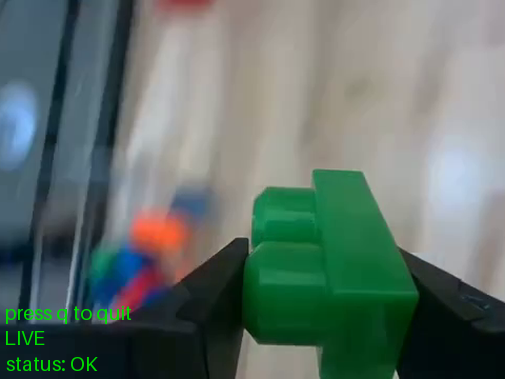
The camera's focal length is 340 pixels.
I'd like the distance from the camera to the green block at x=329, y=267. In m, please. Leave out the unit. 0.074
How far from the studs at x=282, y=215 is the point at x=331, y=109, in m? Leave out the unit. 0.274
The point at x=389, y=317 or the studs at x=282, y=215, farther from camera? studs at x=282, y=215
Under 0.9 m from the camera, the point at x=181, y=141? yes
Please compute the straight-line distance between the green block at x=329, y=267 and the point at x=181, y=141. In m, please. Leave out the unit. 0.353
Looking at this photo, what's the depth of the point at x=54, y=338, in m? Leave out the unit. 0.037
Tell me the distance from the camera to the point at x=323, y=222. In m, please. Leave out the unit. 0.089
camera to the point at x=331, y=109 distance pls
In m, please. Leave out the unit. 0.346
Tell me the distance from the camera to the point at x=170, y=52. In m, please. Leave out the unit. 0.415
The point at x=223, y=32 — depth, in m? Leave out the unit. 0.392
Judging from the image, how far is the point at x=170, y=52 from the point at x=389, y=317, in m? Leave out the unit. 0.415
